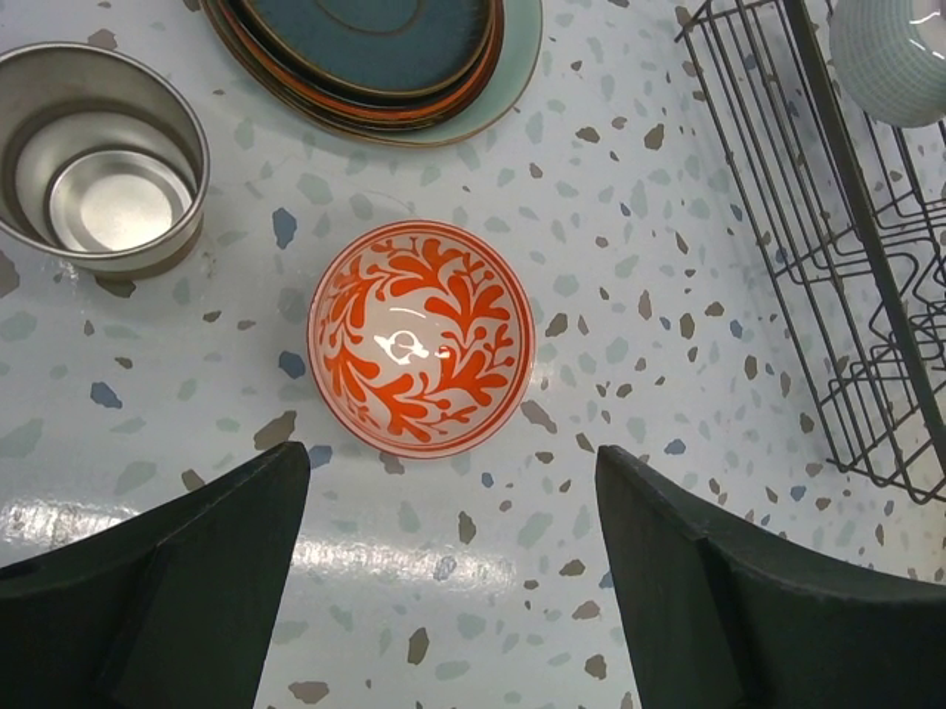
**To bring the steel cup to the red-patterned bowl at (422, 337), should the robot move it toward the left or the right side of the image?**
right

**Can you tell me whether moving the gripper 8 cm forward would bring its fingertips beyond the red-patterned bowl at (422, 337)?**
No

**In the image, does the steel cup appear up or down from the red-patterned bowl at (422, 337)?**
up

